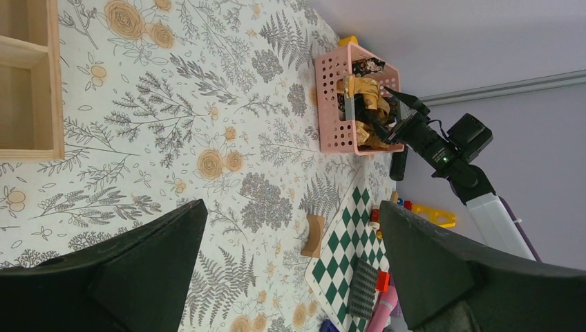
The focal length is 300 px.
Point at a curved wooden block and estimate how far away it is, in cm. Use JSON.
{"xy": [316, 220], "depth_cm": 55.4}
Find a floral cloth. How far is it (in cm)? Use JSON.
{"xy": [190, 97], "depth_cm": 36.6}
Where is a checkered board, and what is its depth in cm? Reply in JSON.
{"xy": [350, 242], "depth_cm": 69.1}
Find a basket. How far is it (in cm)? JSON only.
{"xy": [332, 62], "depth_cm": 56.8}
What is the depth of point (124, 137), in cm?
30.2
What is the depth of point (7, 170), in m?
0.232
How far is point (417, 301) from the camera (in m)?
0.102
